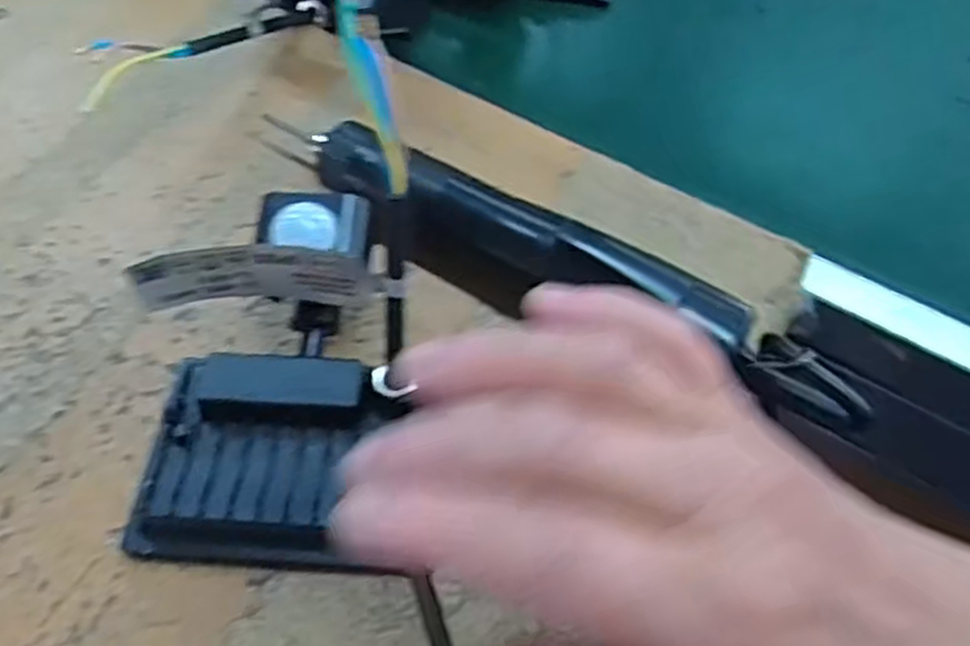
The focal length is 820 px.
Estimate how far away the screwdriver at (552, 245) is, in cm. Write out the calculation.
Edge pixels: (315, 159), (748, 353)
Real span parallel to the image plane ≈ 19.1 cm
Span in pixels = √((748 - 315)² + (353 - 159)²) = 474 px
Distance from the camera = focal length · real span / span in pixels = 820 · 19.1 / 474 = 33.0 cm
